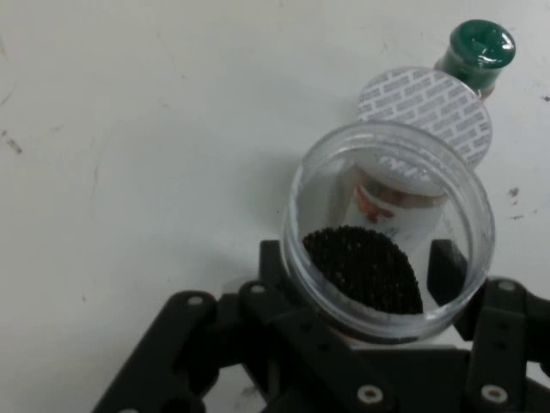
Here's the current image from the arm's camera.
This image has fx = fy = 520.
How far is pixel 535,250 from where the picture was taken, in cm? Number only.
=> 34.1
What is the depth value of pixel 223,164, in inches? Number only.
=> 14.2
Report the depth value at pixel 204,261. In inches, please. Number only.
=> 12.8
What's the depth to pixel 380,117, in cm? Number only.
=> 23.7
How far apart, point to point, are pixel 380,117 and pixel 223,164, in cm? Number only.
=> 14.9
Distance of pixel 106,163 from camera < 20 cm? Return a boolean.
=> false
